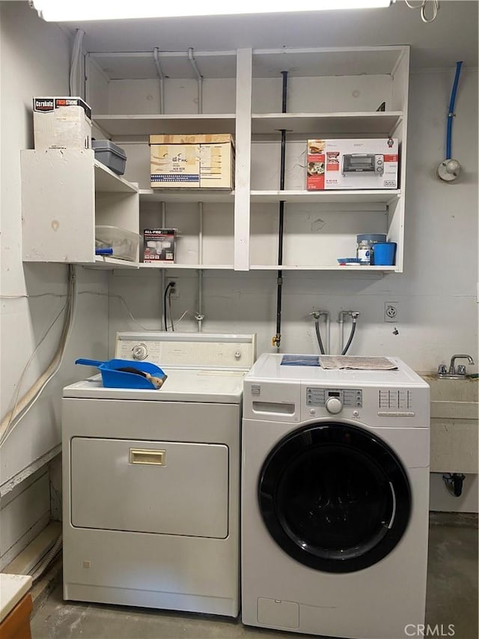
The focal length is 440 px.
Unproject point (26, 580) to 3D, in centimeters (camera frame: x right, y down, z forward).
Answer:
(-51, 63, 105)

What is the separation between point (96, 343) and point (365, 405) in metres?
1.57

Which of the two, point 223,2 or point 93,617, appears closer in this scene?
point 223,2

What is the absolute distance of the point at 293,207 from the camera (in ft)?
8.27

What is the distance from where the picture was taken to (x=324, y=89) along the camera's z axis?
2.46 meters

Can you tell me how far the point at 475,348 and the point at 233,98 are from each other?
2.00m

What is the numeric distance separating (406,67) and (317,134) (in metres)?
0.53

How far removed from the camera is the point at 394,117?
2.19m

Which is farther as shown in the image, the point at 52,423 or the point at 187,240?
the point at 187,240

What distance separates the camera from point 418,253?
2.50 metres

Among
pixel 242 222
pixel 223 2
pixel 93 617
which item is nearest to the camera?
pixel 223 2

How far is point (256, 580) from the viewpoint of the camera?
1.73 m

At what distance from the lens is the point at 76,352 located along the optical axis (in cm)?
228

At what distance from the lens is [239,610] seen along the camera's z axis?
1.83 m

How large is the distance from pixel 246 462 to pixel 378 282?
1361 millimetres

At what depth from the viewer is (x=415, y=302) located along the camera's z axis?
2516mm

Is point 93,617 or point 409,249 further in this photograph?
point 409,249

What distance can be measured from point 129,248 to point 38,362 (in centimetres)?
70

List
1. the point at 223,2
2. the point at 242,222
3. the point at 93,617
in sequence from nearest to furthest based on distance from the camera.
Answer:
the point at 223,2
the point at 93,617
the point at 242,222

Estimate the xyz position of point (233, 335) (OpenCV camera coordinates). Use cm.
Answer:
(-3, 9, 229)

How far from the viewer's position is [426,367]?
2.53 m

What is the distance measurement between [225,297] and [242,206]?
1.89 feet

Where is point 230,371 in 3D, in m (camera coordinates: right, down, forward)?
(-0.04, 0.26, 2.23)
